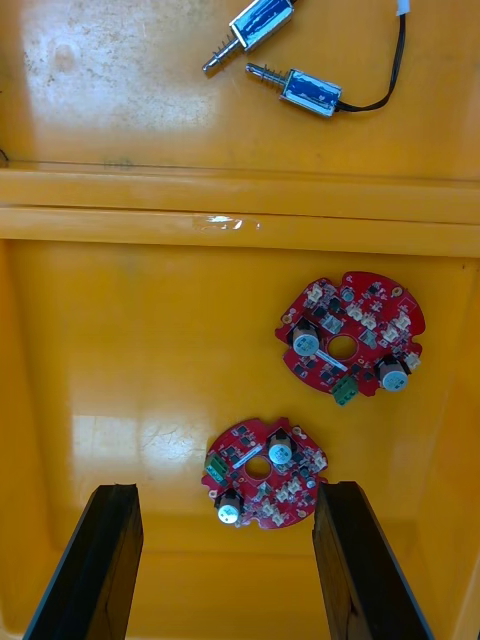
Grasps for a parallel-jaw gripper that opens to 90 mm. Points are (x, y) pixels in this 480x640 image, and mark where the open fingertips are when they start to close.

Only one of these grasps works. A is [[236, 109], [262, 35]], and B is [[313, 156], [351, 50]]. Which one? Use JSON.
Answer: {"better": "B", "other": "blocked"}

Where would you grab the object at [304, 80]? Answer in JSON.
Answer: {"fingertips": [[277, 123], [303, 52]]}

